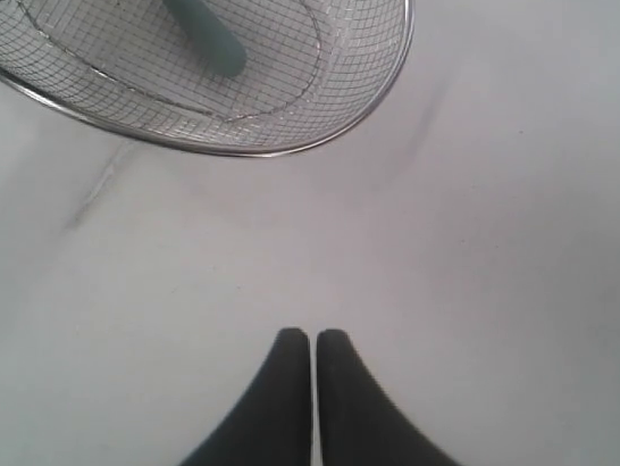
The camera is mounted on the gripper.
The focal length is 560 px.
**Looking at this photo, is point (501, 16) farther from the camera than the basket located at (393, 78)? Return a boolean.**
true

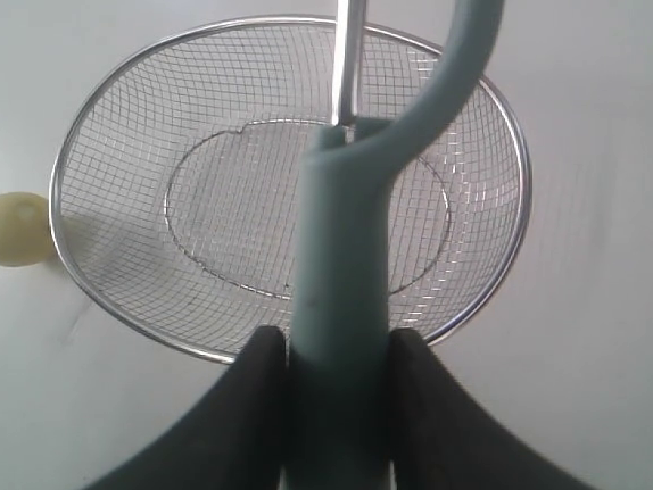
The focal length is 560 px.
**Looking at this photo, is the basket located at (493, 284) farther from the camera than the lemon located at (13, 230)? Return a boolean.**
false

